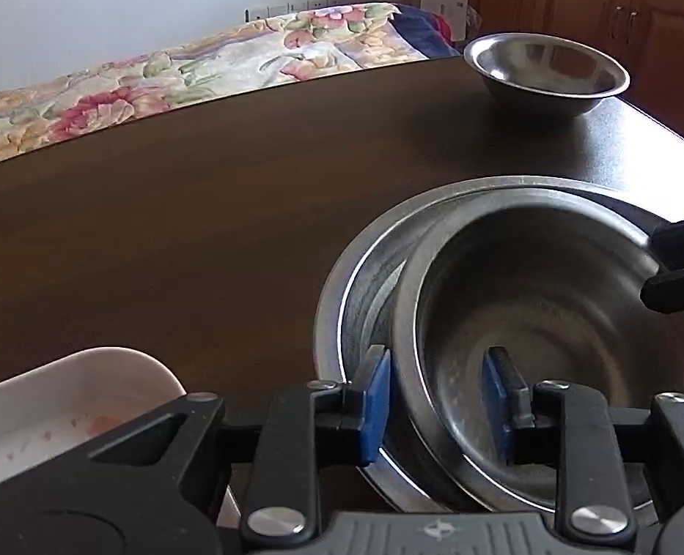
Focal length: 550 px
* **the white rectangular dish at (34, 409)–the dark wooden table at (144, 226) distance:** 15 cm
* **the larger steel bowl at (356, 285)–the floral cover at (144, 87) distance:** 115 cm
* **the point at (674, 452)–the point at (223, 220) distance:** 29 cm
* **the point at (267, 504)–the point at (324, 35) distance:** 138 cm
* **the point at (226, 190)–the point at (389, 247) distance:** 19 cm
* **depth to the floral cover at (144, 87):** 114 cm
